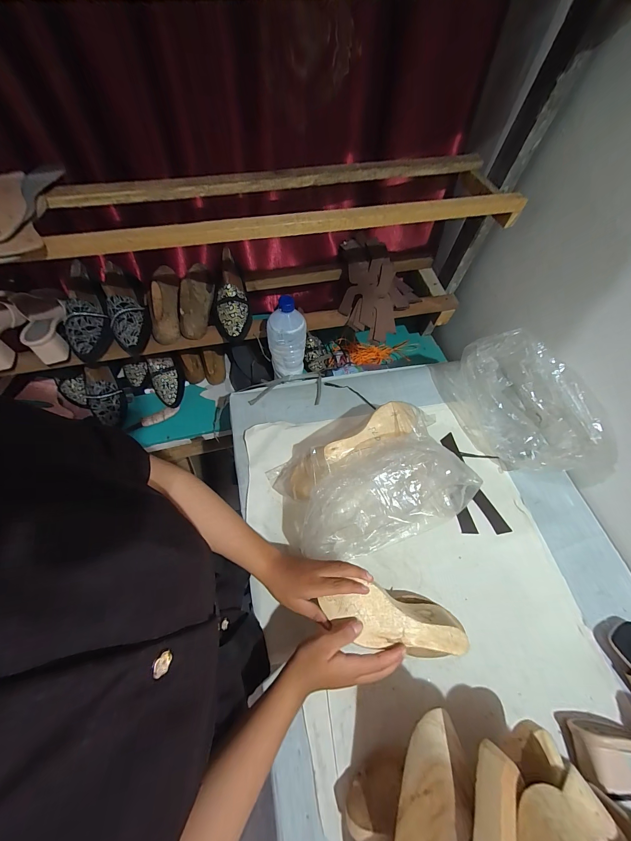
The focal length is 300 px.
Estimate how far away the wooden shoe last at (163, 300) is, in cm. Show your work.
Edges: (163, 265), (165, 345)
Actual size parallel to the image plane ≈ 17.9 cm
Size in pixels = √((165 - 163)² + (345 - 265)²) = 80 px
Distance from the camera = focal length · actual size / size in pixels = 300 · 17.9 / 80 = 67.1 cm
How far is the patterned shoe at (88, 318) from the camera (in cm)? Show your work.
Edges: (71, 263), (98, 360)
Actual size parallel to the image plane ≈ 22.3 cm
Size in pixels = √((98 - 71)² + (360 - 263)²) = 101 px
Distance from the camera = focal length · actual size / size in pixels = 300 · 22.3 / 101 = 66.2 cm
